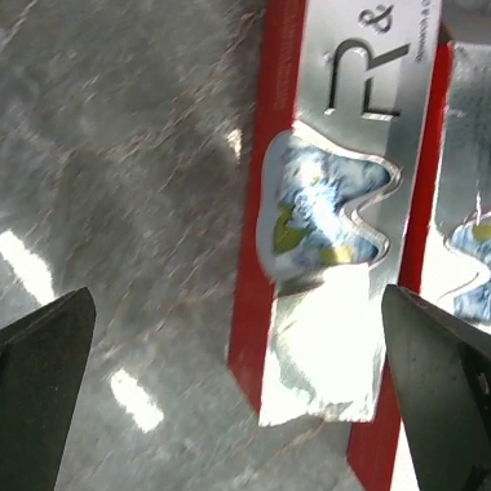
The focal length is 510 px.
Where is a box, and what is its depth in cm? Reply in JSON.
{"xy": [354, 9], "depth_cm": 15.5}
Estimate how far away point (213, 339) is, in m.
0.214
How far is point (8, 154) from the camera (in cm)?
18.1
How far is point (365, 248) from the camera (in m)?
0.174
